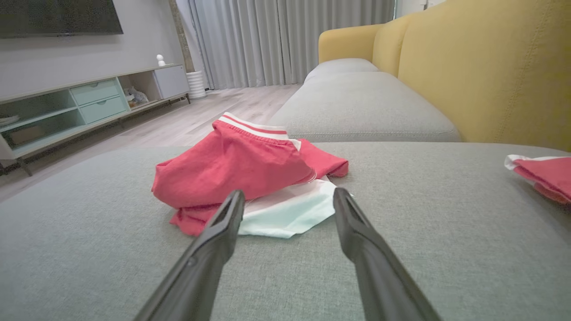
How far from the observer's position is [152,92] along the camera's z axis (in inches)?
97.00

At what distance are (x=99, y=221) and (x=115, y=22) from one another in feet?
9.51

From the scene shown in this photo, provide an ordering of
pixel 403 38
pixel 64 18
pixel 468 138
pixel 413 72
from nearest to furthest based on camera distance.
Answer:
1. pixel 468 138
2. pixel 413 72
3. pixel 403 38
4. pixel 64 18

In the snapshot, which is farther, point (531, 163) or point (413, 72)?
point (413, 72)

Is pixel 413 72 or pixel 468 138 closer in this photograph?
pixel 468 138

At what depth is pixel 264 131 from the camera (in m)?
0.23

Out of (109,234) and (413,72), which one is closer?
(109,234)

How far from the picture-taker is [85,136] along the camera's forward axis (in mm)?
2069

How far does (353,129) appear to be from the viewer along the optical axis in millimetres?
591

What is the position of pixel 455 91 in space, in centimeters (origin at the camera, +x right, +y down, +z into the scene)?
(50.1, -25.7, 63.4)

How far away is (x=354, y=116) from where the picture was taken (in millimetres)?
626

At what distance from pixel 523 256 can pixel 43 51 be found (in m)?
2.88

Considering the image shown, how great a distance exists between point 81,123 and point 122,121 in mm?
743

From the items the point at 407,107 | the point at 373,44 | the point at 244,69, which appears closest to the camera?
the point at 407,107

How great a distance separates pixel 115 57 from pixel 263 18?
80.13 inches

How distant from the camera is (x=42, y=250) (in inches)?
9.79

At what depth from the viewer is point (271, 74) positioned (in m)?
3.53

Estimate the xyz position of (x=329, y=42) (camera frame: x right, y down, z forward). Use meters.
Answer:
(0.501, -1.552, 2.486)

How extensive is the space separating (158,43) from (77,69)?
1.18 meters

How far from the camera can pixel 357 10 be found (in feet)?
9.51

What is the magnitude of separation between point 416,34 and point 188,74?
287.3cm

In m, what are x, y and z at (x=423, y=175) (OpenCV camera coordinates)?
(0.185, -0.004, 0.293)

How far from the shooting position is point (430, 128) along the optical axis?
1.852ft
